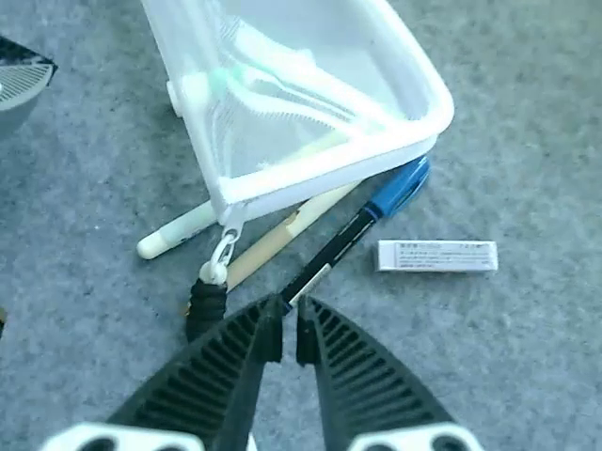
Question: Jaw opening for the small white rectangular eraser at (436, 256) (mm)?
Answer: 15

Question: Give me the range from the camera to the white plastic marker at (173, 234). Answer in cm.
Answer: 21

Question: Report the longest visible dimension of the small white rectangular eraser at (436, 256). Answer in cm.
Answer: 6

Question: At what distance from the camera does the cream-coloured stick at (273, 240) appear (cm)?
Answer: 22

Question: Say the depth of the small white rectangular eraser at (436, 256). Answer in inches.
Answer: 8

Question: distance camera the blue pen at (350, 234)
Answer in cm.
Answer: 22

